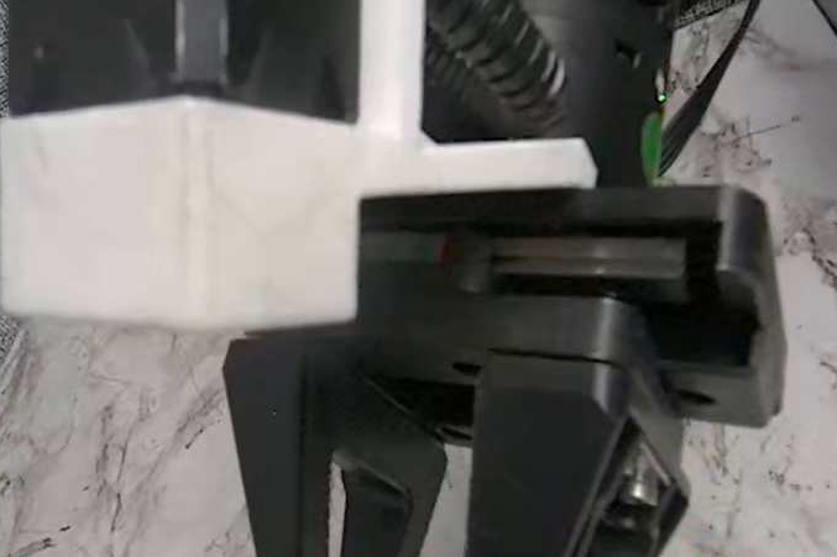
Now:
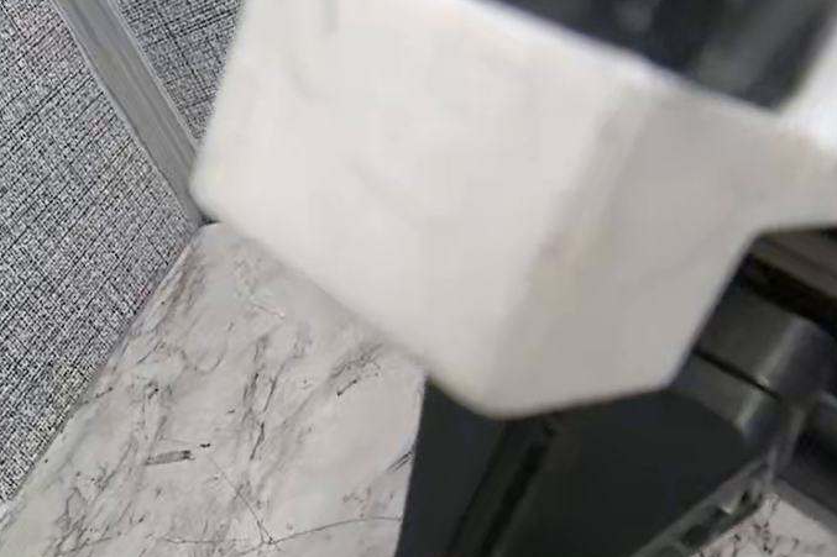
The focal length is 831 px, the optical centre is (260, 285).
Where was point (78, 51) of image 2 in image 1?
out of view
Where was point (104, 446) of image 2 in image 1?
out of view
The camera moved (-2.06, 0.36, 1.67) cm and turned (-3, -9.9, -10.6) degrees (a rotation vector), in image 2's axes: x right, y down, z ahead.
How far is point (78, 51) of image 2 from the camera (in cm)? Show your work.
Same point in image 1: out of view, so can't triangulate
Estimated depth ~ 82.9 cm
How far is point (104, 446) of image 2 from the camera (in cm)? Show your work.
Same point in image 1: out of view, so can't triangulate
Estimated depth ~ 64.9 cm
